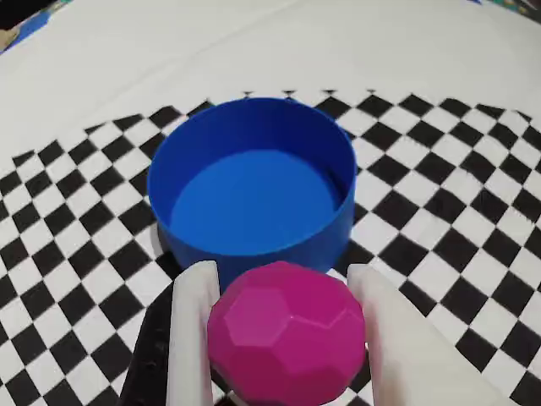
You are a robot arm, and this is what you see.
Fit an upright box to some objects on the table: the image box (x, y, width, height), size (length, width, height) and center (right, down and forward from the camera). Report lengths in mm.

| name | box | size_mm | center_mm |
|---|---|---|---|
| blue round container | [148, 98, 208, 192] | [100, 97, 42] | [-8, -6, 230] |

